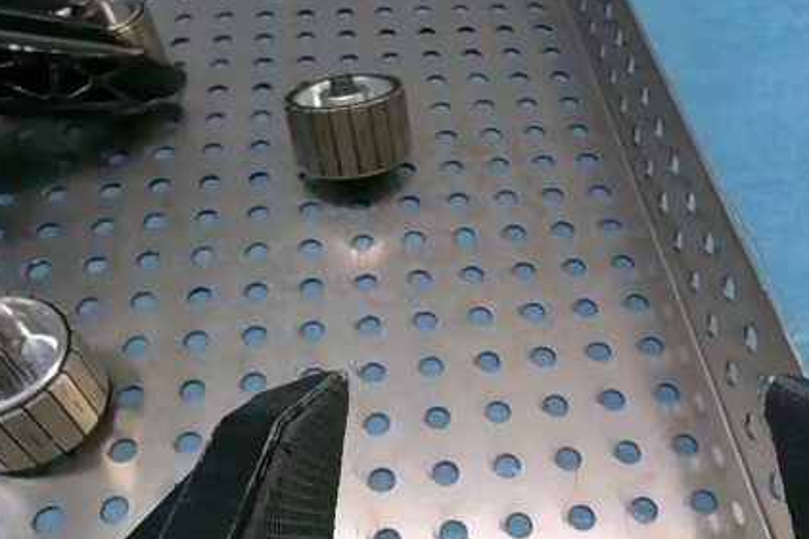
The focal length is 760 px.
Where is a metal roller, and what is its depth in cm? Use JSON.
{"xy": [347, 119], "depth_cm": 20.0}
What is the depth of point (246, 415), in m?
0.08
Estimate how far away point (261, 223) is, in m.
0.22
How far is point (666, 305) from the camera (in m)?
0.20
